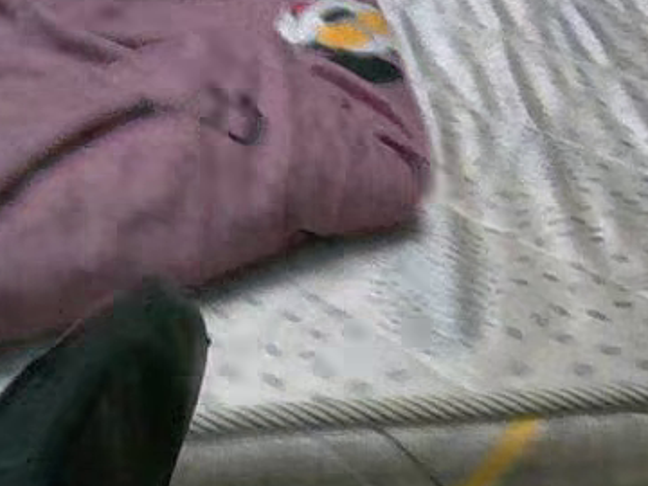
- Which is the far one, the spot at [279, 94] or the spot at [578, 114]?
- The spot at [578, 114], I'd say.
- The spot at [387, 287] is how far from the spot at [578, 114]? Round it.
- Around 8 in.
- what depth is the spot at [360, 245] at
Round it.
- Estimated at 15 in.
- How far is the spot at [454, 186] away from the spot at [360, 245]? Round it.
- Estimated: 3 in.
